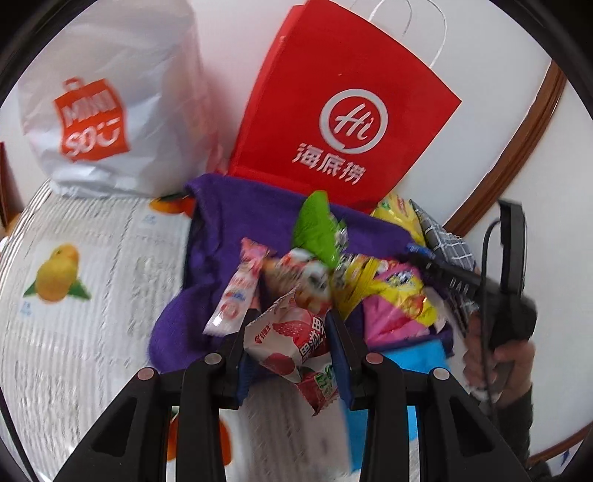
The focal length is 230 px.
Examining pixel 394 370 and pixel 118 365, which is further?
pixel 118 365

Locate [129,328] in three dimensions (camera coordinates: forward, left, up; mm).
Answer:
(141, 129, -56)

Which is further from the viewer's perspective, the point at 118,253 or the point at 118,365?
the point at 118,253

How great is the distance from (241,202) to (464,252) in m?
0.601

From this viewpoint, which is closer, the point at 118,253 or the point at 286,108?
the point at 118,253

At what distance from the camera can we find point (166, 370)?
0.418 ft

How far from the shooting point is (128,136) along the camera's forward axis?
144 mm

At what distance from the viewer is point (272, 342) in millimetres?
91

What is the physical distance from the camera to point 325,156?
25.4 centimetres

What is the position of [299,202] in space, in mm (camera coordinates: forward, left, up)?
(288, -9, 71)

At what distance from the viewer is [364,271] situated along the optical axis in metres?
0.209

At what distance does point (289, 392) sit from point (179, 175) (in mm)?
244

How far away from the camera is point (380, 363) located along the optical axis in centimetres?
7.2

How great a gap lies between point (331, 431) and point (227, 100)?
39.7cm

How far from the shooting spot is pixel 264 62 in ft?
0.656

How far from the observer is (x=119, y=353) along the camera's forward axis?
12.5 cm

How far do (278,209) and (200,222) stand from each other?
106 mm
